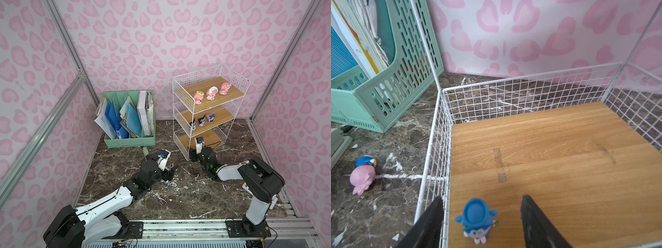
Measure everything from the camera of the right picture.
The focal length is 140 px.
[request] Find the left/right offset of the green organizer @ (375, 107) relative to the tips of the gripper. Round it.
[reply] Left by 8 in
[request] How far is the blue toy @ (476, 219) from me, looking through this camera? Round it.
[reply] About 5 in
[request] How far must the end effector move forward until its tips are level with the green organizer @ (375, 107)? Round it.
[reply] About 7 in
